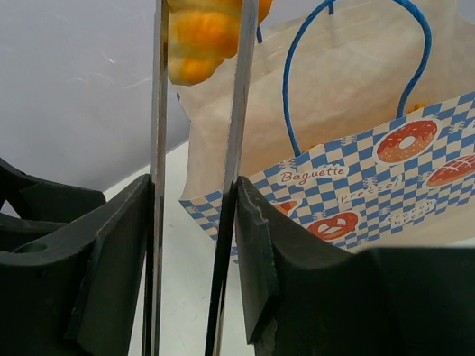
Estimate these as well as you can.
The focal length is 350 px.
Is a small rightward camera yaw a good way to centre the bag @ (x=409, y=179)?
Yes.
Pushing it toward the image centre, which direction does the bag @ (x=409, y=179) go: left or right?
Left.
